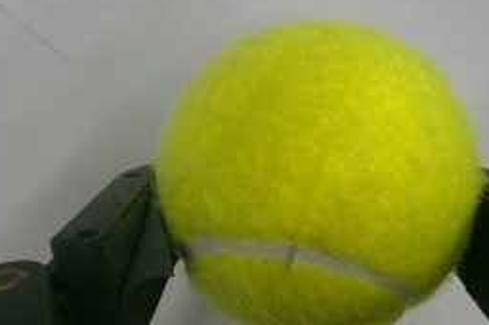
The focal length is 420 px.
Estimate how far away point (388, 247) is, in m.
0.063
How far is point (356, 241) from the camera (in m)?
0.061
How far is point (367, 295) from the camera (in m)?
0.066
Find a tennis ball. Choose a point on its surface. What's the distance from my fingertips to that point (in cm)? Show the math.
Where the fingertips would meet: at (308, 200), depth ≈ 10.8 cm
Tennis ball: at (319, 174), depth ≈ 5.8 cm
Forward = object depth - fingertip depth = 5.8 - 10.8 = -5.0 cm
Right of the fingertips ≈ -0.1 cm
Down from the fingertips ≈ -0.1 cm
Total distance = √(forward² + right² + down²) = √((-5.0)² + (-0.1)² + (-0.1)²) = 5.0 cm
